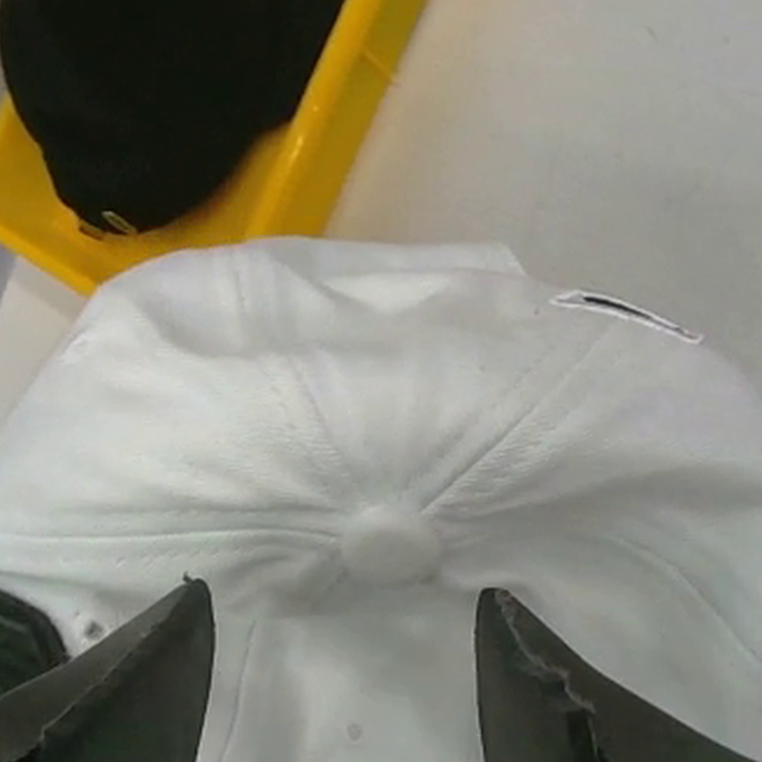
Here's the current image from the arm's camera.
**Question:** Do we move right or left to line up with the yellow tray seen at (282, 191)?
**Answer:** Left.

**Question:** The white cap seen at (356, 435) closer than 20 millimetres to the fingertips?
**Answer:** No.

**Question:** Advance the TCP 800 millimetres along its approach direction: would it remain short of the yellow tray seen at (282, 191)?
**Answer:** No.

